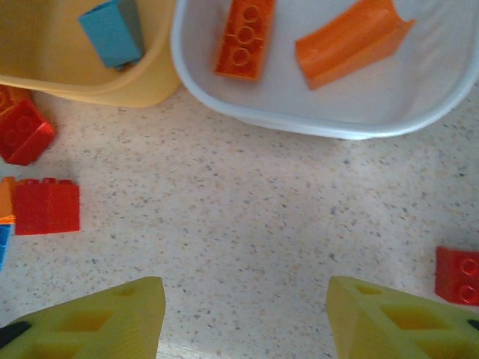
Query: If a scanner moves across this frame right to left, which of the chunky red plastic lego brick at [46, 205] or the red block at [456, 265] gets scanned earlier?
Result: the red block
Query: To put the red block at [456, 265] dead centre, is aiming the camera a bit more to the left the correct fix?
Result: no
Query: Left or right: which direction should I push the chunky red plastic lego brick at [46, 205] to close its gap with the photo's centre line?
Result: right
